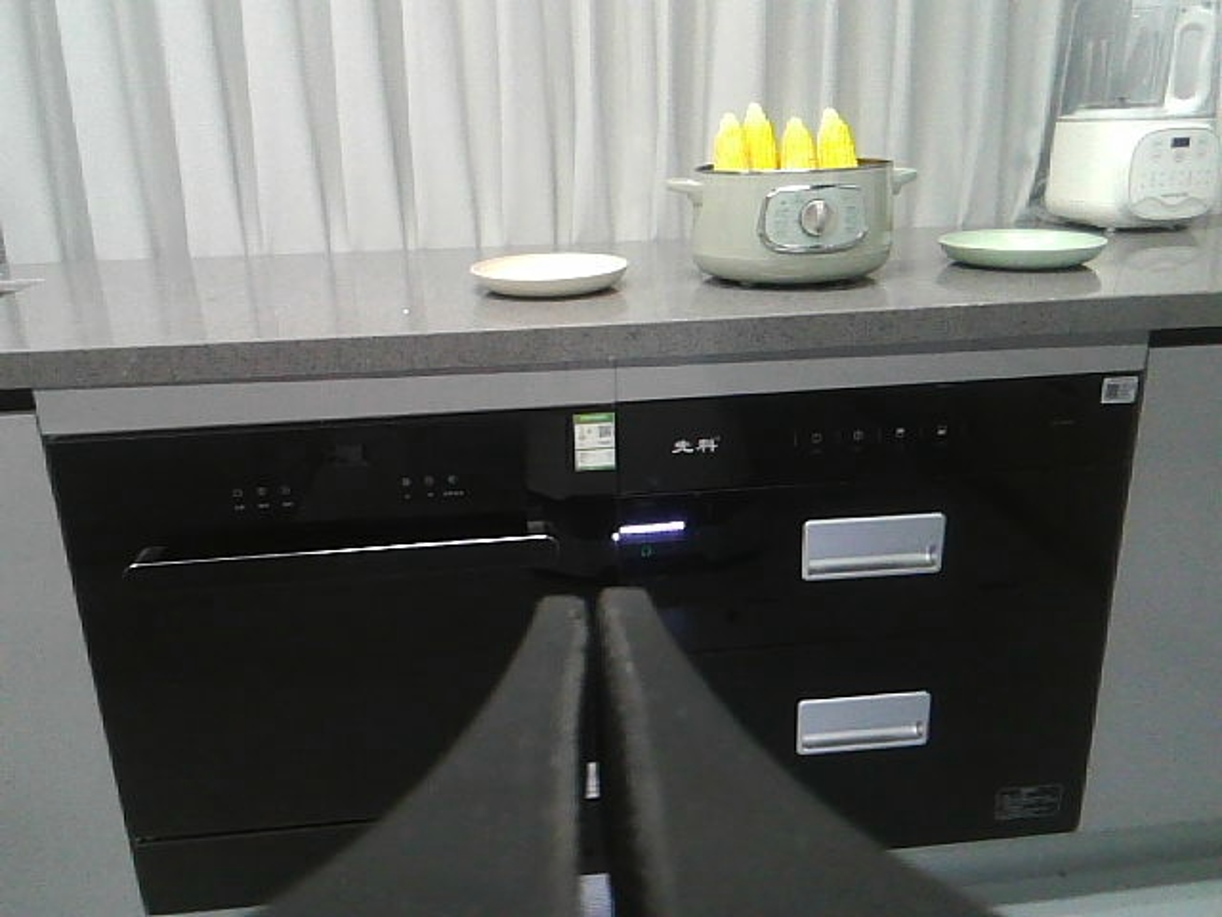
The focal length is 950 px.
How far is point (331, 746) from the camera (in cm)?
110.9
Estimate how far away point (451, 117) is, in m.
1.534
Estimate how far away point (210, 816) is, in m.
1.122
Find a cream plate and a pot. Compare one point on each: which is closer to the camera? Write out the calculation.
Cream plate: pixel (548, 272), depth ≈ 121.9 cm
Pot: pixel (787, 224), depth ≈ 110.7 cm
Depths: 110.7 < 121.9
Answer: pot
